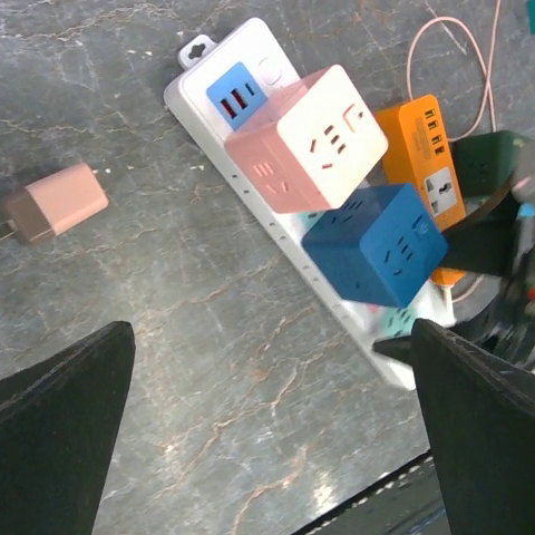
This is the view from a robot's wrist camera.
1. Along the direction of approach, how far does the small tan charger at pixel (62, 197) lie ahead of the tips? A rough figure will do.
10 cm
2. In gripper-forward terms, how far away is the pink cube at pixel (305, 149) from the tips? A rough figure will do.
13 cm
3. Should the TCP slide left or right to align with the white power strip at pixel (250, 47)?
left
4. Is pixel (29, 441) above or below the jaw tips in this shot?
below
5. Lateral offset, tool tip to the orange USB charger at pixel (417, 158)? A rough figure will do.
right by 12 cm
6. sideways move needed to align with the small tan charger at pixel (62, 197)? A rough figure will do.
left by 10 cm
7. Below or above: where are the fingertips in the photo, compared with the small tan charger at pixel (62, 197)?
below
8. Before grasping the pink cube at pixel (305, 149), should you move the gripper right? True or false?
true
